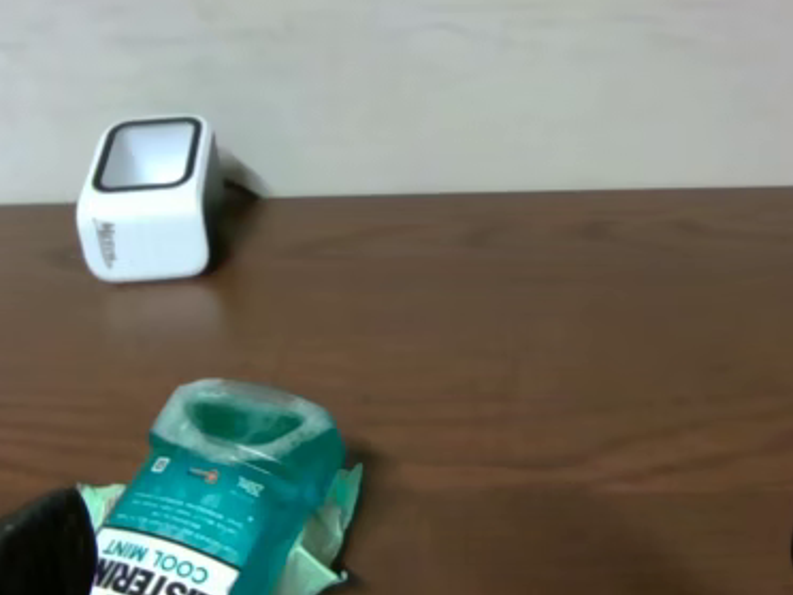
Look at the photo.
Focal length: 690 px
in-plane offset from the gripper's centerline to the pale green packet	Left by 1.8 inches, then down by 4.9 inches.
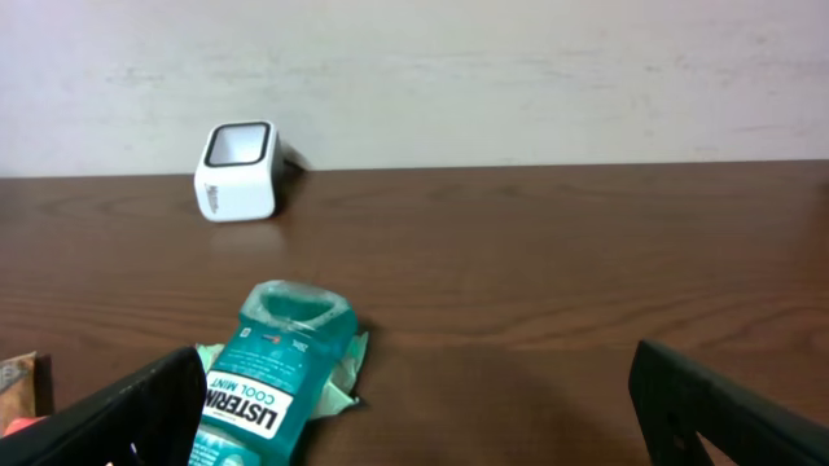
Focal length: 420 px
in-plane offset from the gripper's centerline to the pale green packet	Left by 1.8 inches, then down by 4.9 inches.
